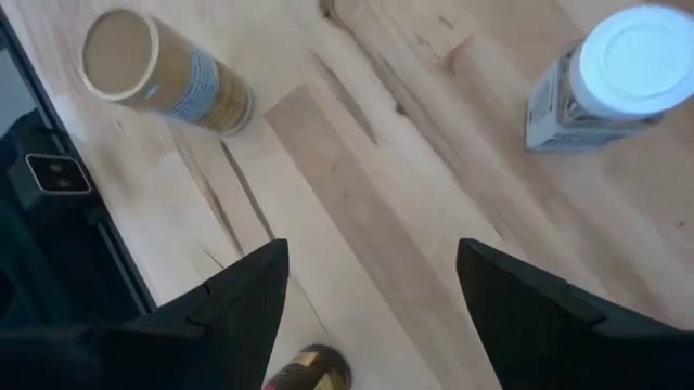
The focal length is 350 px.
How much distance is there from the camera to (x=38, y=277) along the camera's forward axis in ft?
1.207

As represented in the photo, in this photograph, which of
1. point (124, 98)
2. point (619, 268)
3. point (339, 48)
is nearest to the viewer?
point (124, 98)

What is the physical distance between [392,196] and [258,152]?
12.1 centimetres

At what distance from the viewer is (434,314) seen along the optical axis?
0.266m

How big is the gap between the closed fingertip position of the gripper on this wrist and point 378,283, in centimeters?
17.6

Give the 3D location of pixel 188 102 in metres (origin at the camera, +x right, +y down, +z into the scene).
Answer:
(-0.106, -0.062, 0.235)

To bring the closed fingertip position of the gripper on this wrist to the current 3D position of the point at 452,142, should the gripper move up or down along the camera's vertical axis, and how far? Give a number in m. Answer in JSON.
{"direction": "up", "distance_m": 0.058}

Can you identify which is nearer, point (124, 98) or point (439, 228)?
point (124, 98)

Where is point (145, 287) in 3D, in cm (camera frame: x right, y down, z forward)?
(-19.0, 8.8, 33.2)

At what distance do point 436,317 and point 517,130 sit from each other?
0.494 ft

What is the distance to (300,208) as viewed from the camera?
0.294m

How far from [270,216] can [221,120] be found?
0.284 feet

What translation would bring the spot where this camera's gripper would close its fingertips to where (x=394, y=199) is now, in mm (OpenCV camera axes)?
(27, -15, 166)

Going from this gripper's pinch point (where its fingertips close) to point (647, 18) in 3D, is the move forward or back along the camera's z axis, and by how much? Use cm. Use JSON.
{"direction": "forward", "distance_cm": 3.4}

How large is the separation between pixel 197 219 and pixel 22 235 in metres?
0.222

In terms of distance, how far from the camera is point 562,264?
0.803ft

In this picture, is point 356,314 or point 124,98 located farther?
point 356,314

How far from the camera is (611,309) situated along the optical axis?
0.063m

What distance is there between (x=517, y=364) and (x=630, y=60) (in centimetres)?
13.8

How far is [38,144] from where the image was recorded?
33.6cm

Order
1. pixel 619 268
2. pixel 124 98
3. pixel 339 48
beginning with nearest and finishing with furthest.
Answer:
pixel 124 98, pixel 619 268, pixel 339 48

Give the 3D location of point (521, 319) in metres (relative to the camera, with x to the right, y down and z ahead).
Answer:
(0.038, 0.027, 0.076)

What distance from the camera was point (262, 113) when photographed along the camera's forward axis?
1.002 ft

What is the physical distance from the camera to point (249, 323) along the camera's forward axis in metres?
0.073

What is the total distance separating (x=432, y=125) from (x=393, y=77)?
0.049 m

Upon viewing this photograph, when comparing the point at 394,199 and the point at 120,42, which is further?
the point at 394,199

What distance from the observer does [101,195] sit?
1.141 ft
